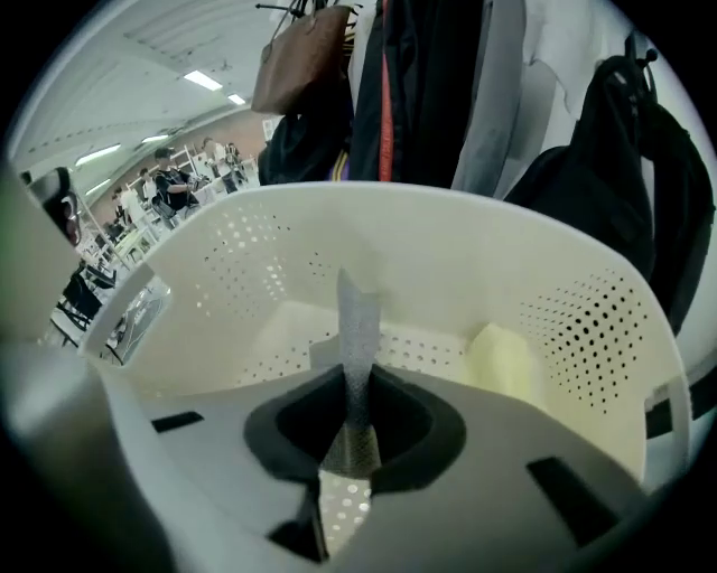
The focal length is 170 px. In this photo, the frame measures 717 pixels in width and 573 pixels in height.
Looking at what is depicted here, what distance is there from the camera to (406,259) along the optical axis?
4.15 inches

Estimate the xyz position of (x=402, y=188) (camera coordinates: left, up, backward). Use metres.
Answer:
(-0.025, 0.049, -0.079)

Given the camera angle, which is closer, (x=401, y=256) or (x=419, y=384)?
(x=419, y=384)

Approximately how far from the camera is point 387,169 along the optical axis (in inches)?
12.88

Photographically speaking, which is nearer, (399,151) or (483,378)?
(483,378)

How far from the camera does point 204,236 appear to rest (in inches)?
4.18

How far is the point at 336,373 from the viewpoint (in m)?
0.094

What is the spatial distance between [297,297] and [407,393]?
15.2cm

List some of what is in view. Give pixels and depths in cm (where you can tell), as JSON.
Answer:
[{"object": "grey towel", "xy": [356, 326]}, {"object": "basket floor", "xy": [281, 330], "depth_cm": 17.7}, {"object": "pale yellow towel", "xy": [501, 362], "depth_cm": 11.1}]

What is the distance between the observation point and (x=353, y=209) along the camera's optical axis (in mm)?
94

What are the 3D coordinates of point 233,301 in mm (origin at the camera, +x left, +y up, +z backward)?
(119, -18, -146)

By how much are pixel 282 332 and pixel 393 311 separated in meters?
0.122

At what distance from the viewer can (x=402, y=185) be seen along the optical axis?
8.2 cm

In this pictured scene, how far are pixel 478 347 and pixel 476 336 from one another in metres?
0.010

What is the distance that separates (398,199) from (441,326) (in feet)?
0.376

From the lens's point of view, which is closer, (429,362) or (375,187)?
(375,187)

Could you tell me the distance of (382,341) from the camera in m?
0.161

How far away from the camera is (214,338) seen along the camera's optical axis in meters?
0.128
